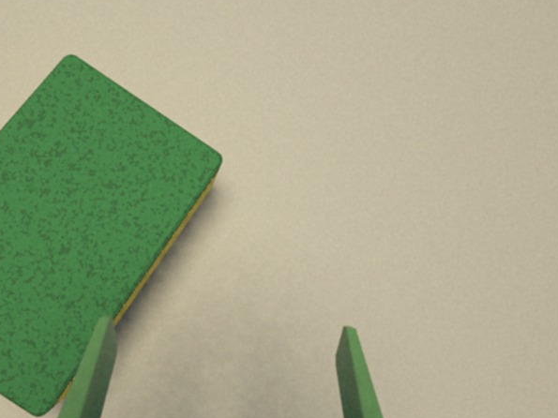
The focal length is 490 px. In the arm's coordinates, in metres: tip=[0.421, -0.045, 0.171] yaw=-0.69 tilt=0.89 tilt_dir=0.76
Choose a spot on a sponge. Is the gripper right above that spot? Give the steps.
Sponge: at (46, 235)
Spot straight below the gripper: (198, 326)
Gap right in the picture ≈ -0.050 m
Gap up in the picture ≈ 0.026 m
Picture right, in the arm's axes = (cos(yaw), sin(yaw)) = (cos(-0.69), sin(-0.69)) = (0.771, -0.637)
Picture up, in the arm's axes = (-sin(yaw), cos(yaw)) = (0.637, 0.771)
Move = gap right × picture right + gap up × picture up = -0.050 × (0.771, -0.637) + 0.026 × (0.637, 0.771) = (-0.022, 0.052) m
New position = tip + move = (0.421, -0.045) + (-0.022, 0.052) = (0.399, 0.007) m
Distance to move = √((-0.022)² + 0.052²) = 0.056 m
Lined up (within 0.02 m)? 0.056 ≥ 0.02, so no
